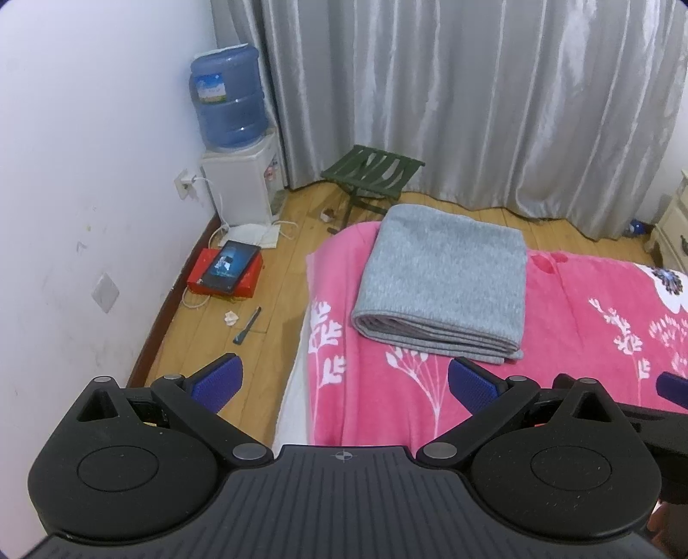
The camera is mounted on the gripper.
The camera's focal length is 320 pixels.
- Give a pixel on the wooden floor, and its distance along the optical axis in meters. Format: JSON
- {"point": [241, 318], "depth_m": 1.048}
- Length of the straight line joining point (246, 299) and point (307, 381)? Report lengths in meters. Format: JSON
- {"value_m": 0.754}
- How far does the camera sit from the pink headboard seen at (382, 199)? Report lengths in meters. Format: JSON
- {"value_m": null}
